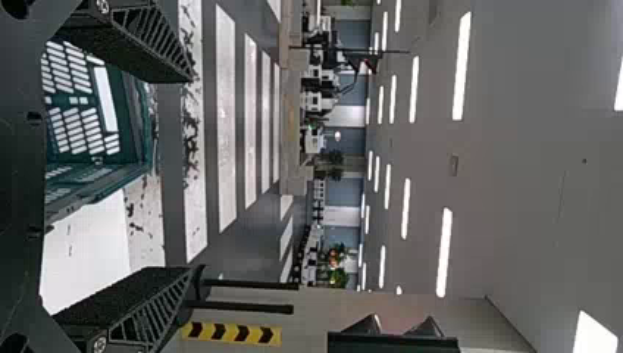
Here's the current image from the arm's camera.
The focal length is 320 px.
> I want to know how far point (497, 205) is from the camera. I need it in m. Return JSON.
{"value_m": 2.9}
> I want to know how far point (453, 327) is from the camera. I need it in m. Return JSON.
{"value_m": 2.6}
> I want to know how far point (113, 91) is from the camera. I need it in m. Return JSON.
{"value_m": 0.4}
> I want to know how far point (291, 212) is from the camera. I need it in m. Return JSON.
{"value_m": 8.6}
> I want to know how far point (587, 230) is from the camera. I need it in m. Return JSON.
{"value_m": 1.9}
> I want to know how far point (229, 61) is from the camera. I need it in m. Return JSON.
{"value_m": 3.4}
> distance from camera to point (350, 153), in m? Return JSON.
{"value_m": 14.1}
